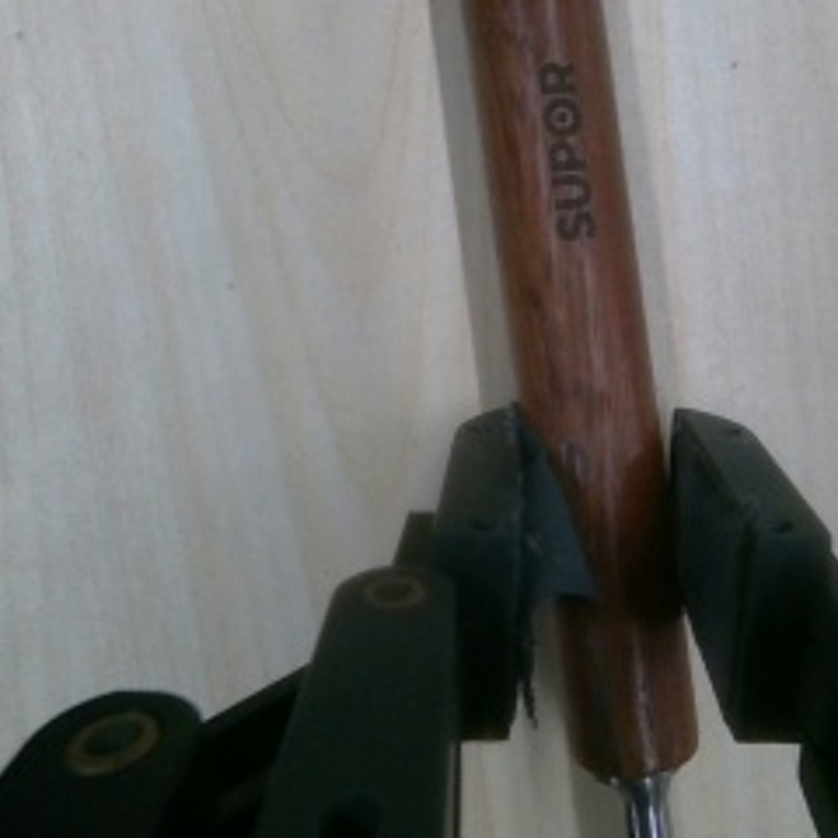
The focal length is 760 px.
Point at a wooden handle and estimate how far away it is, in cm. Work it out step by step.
Location: (539, 50)
Edges: (518, 394), (649, 375)
Apparent span = sqrt((649 - 518)^2 + (394 - 375)^2) = 132 px
Physical span: about 1.6 cm
Depth = focal length * physical span / apparent span = 760 * 1.6 / 132 = 9.2 cm
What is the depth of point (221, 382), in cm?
10.9
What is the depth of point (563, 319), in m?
0.087
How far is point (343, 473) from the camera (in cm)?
11.2
